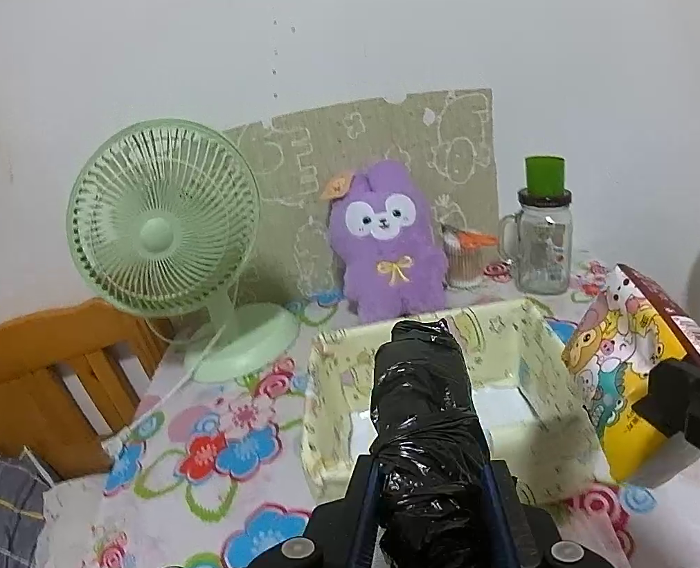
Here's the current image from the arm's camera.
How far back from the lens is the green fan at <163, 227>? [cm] 39.6 cm, roughly.
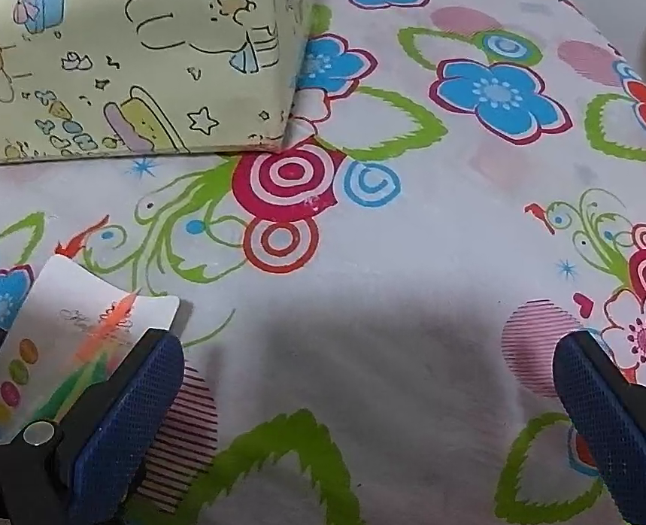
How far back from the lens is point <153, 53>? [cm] 16.6 cm, roughly.
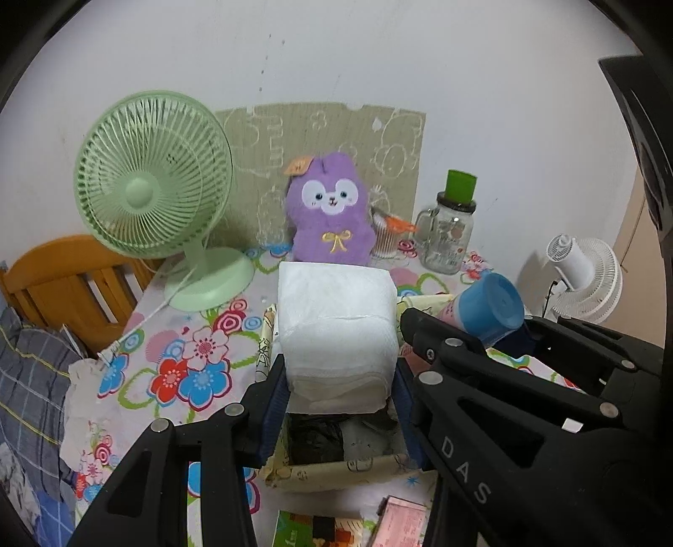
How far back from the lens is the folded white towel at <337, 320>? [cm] 11.9 cm, roughly.
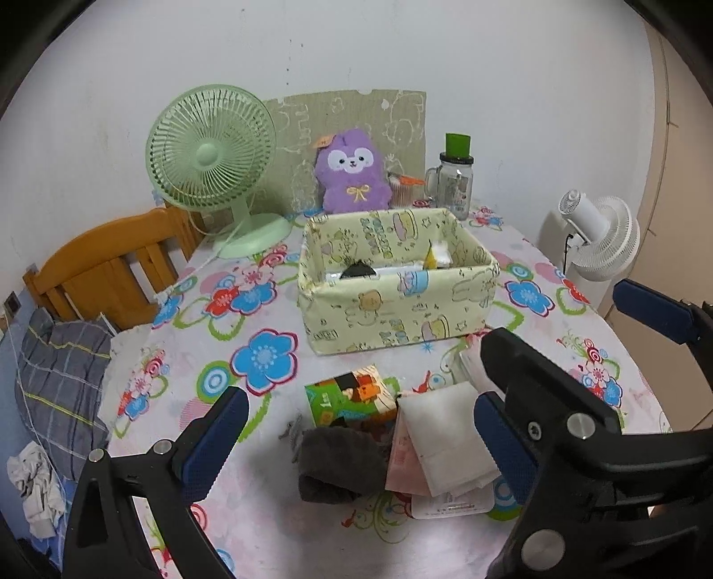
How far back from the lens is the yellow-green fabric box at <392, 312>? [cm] 25.8 cm, roughly.
